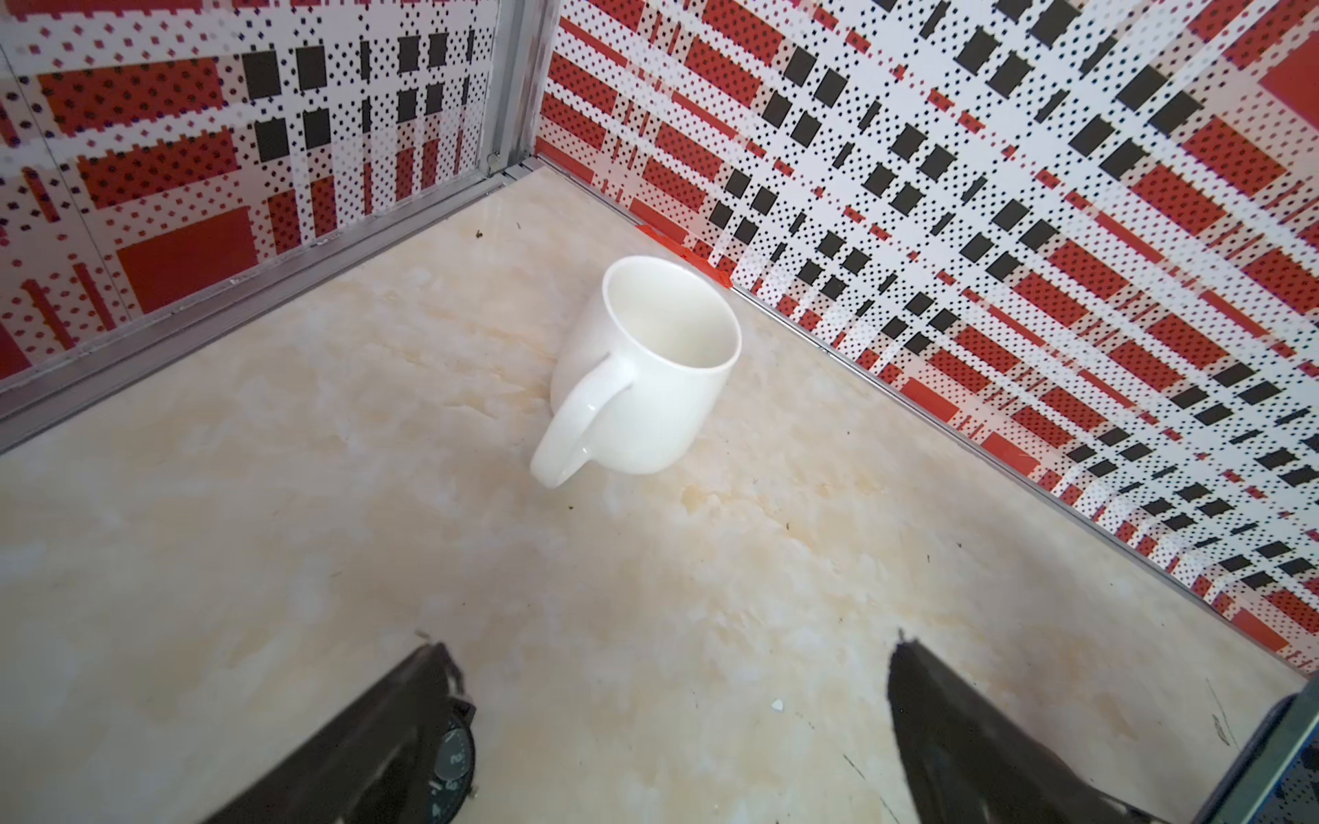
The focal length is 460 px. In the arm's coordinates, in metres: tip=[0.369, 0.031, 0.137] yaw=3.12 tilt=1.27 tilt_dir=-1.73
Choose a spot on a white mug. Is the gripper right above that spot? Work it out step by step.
White mug: at (639, 421)
Spot straight below the gripper: (528, 771)
Error right in the image ≈ 0.017 m
Error up in the image ≈ 0.128 m
Image right, in the arm's axes = (cos(yaw), sin(yaw)) = (cos(3.12), sin(3.12)) = (-1.000, 0.022)
Image up, in the arm's axes = (-sin(yaw), cos(yaw)) = (-0.022, -1.000)
Move = error right * image right + error up * image up = 0.017 * (-1.000, 0.022) + 0.128 * (-0.022, -1.000) = (-0.020, -0.128) m
Target = tip + move = (0.369, 0.031) + (-0.020, -0.128) = (0.349, -0.097) m
Length of the move = sqrt((-0.020)^2 + (-0.128)^2) = 0.130 m
Lined up (within 0.02 m)? 0.130 >= 0.02, so no
